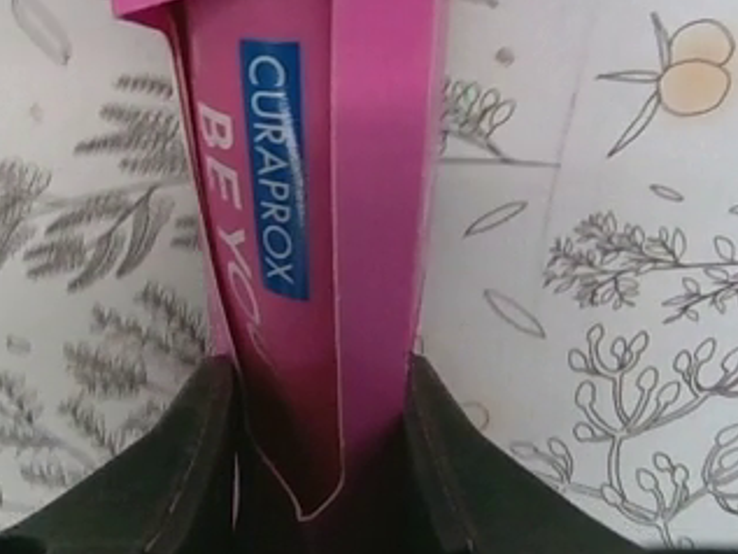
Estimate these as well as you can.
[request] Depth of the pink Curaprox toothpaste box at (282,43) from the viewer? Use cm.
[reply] 9.9 cm.
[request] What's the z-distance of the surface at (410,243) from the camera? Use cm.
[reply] 10.7 cm.
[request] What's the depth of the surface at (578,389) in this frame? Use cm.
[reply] 16.9 cm.
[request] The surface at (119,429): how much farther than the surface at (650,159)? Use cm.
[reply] 2.3 cm.
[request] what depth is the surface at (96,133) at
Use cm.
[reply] 14.6 cm.
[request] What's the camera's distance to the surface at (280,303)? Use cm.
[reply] 11.4 cm.
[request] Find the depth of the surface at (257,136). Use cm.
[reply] 10.6 cm.
